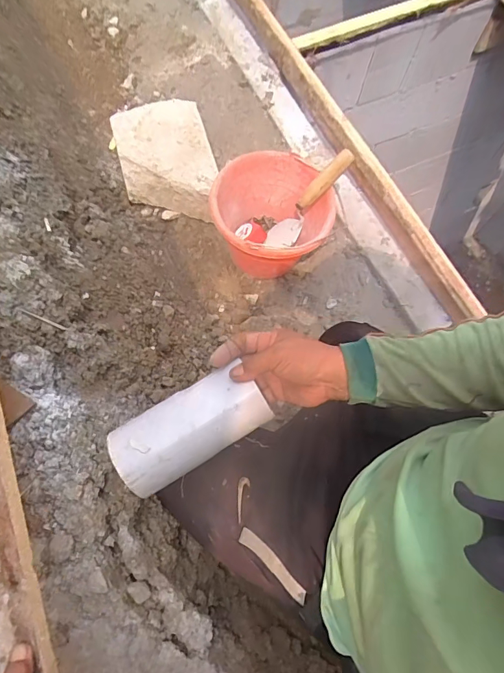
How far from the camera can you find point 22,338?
0.667 metres

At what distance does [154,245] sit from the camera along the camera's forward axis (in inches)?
38.68

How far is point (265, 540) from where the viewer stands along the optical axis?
0.512m

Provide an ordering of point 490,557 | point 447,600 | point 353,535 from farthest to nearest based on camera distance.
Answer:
point 353,535 > point 447,600 > point 490,557

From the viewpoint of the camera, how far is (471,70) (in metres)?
1.573

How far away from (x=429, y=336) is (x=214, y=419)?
0.252m

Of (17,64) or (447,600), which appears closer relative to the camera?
(447,600)

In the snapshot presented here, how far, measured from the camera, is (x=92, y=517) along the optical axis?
552mm

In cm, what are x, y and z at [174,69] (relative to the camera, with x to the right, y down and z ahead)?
(-20.9, -68.8, 120.4)

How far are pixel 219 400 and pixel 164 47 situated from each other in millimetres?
1127

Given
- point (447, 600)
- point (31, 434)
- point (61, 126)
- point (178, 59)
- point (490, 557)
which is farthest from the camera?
point (178, 59)

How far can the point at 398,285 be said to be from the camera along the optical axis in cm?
97.9

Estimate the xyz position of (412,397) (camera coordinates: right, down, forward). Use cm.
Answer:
(17.4, 6.9, 47.4)

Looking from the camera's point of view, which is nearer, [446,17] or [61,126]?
[61,126]

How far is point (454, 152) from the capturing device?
76.97 inches

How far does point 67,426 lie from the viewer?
608 millimetres

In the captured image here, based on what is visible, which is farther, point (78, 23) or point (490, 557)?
point (78, 23)

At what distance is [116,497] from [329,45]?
122.0 cm

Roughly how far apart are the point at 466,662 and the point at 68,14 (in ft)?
5.106

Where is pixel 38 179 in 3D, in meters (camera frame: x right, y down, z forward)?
(-0.411, -0.295, 0.835)

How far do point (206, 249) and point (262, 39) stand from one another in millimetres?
590

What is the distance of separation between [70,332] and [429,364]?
0.550 metres

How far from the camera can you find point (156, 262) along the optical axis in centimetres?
94.8
